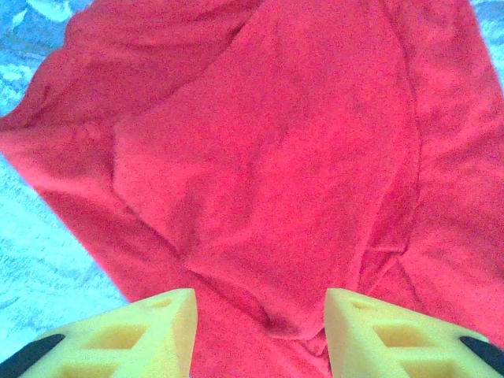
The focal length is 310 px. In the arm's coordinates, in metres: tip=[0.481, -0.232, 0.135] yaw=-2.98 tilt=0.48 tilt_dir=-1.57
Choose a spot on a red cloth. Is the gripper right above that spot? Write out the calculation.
Red cloth: pixel (254, 153)
Spot straight below the gripper: (247, 250)
Offset right in the picture ≈ 0.006 m
Offset up in the picture ≈ 0.061 m
Picture right, in the arm's axes = (cos(yaw), sin(yaw)) = (cos(-2.98), sin(-2.98)) = (-0.987, -0.161)
Picture up, in the arm's axes = (-sin(yaw), cos(yaw)) = (0.161, -0.987)
Move = offset right · picture right + offset up · picture up = 0.006 · (-0.987, -0.161) + 0.061 · (0.161, -0.987) = (0.004, -0.061) m
New position = tip + move = (0.481, -0.232) + (0.004, -0.061) = (0.485, -0.293) m
Length of the move = √(0.004² + (-0.061)²) = 0.061 m
Lined up (within 0.02 m)? 0.061 ≥ 0.02, so no
